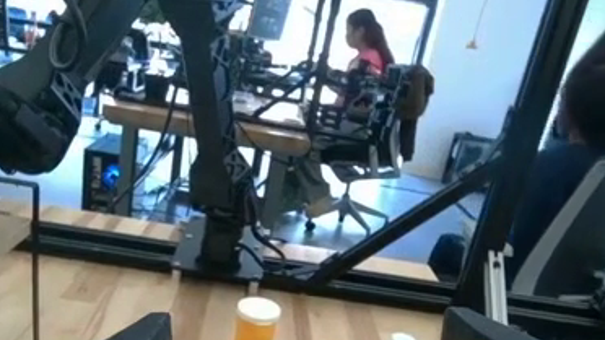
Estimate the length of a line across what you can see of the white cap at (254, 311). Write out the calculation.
True size ≈ 4.5 cm
Opposite edges: (238, 311), (280, 311)
Size in pixels = 280 − 238 = 42 px
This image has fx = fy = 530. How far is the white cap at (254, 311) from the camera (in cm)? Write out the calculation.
Distance from the camera = focal length × true size / size in pixels = 530 × 4.5 / 42 = 56.8 cm
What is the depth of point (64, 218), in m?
0.828
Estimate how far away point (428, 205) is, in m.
0.716
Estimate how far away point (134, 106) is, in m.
1.981
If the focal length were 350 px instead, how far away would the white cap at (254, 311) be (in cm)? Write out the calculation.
Distance from the camera = focal length × true size / size in pixels = 350 × 4.5 / 42 = 37.5 cm
